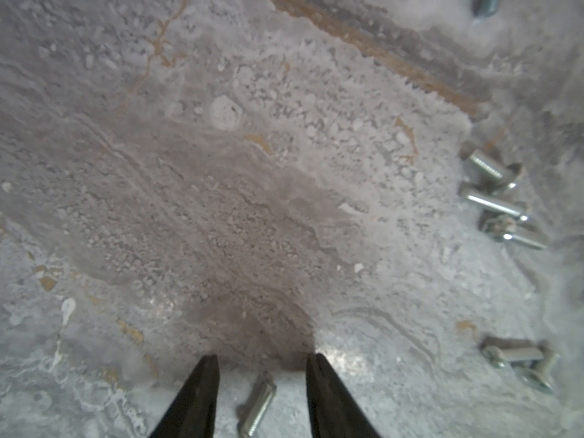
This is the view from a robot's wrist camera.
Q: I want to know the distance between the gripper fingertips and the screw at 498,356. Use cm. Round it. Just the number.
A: 9
